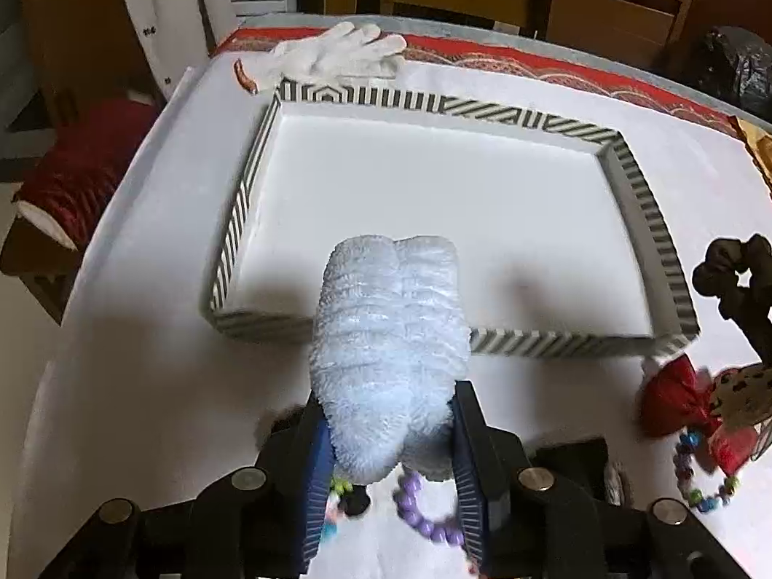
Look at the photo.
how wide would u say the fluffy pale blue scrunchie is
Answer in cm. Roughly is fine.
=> 4 cm
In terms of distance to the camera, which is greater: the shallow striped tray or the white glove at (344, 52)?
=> the white glove
